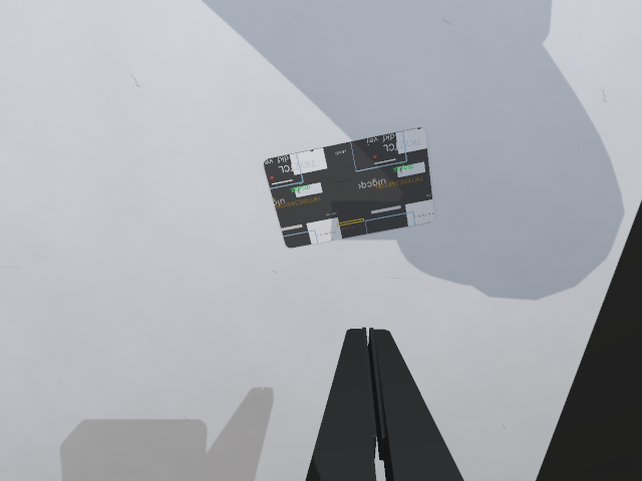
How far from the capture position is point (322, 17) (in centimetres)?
20.2

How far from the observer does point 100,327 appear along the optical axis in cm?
28.2

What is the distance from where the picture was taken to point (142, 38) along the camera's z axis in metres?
0.207

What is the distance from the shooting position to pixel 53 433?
0.326m

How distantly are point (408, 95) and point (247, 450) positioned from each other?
27.7 cm

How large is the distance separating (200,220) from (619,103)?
22.7cm

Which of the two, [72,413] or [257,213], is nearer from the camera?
[257,213]

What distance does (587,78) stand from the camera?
0.701ft

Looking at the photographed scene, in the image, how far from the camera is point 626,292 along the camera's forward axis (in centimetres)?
110.4

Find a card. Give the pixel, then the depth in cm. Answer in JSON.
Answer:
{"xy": [352, 187], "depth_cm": 23.8}

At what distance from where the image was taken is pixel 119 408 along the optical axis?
31.4cm

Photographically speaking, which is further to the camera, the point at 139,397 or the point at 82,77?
the point at 139,397

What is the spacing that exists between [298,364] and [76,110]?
0.651 ft

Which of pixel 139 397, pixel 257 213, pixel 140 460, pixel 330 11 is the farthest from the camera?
pixel 140 460

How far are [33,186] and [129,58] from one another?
0.092 meters

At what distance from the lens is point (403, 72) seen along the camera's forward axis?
21.3 cm

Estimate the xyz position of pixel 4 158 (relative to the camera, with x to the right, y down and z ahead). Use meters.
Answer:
(-0.168, -0.043, 0.233)

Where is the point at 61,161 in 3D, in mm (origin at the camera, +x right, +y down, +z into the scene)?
(-138, -42, 234)
